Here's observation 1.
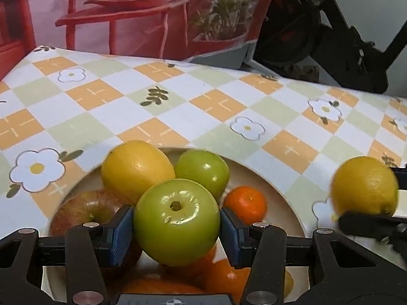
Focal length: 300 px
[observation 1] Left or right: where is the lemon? right
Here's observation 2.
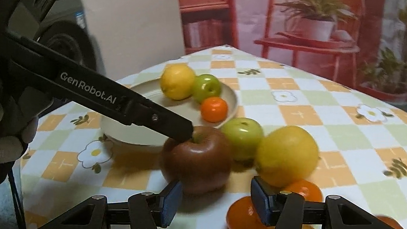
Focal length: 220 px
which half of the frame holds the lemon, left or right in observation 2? right
